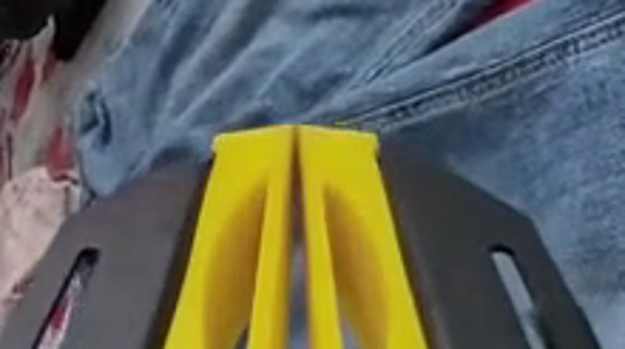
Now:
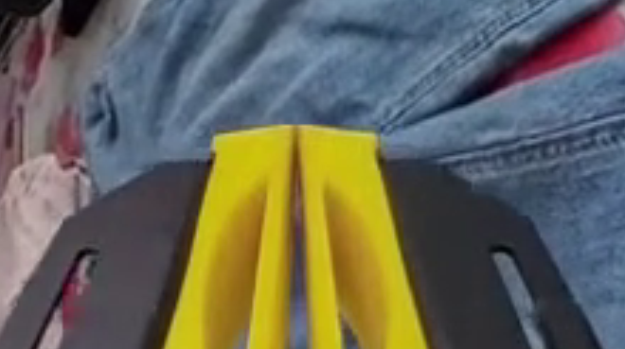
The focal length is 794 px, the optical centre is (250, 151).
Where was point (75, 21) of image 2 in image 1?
[67, 46]
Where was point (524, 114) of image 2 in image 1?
[483, 50]
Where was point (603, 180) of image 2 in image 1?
[552, 93]
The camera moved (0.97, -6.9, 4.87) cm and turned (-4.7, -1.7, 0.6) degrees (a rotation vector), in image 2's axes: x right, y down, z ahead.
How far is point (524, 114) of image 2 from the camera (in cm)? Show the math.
Match in image 1: (483, 50)
Lens distortion: too large to triangulate
Depth ≈ 33.6 cm
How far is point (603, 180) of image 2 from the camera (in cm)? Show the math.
Match in image 1: (552, 93)
Lens distortion: too large to triangulate
Depth ≈ 29.9 cm
